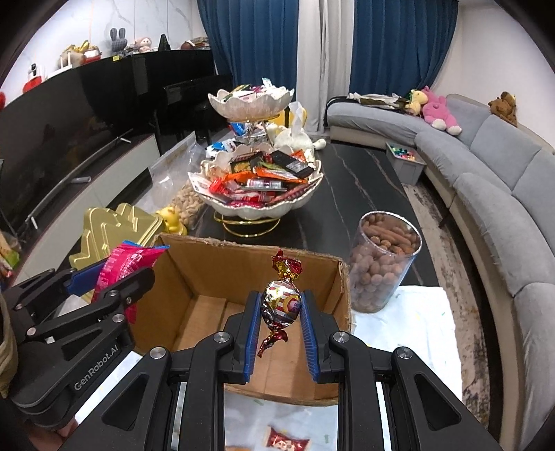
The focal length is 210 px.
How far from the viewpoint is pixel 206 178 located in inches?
17.38

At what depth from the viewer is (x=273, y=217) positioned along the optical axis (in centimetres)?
39.8

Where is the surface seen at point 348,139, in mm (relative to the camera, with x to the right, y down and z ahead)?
(547, -810, 1552)

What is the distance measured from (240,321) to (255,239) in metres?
0.371

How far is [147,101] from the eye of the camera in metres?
1.111

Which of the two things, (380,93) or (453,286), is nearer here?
(453,286)

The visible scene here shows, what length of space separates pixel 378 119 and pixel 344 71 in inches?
38.20

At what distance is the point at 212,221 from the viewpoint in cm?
49.8

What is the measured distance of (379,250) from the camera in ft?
0.809

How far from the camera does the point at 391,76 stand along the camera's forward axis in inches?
63.36

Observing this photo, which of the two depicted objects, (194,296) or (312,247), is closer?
(194,296)

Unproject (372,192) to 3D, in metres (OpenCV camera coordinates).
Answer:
(0.272, -0.136, 0.584)

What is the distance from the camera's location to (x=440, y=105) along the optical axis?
53.16 inches

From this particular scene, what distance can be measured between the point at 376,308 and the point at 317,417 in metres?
0.196

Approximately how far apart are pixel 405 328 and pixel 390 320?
33mm

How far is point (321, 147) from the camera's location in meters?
0.780

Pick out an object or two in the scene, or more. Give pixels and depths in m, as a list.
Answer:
- counter (347, 194): 0.572 m

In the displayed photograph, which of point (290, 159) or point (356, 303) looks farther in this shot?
point (290, 159)
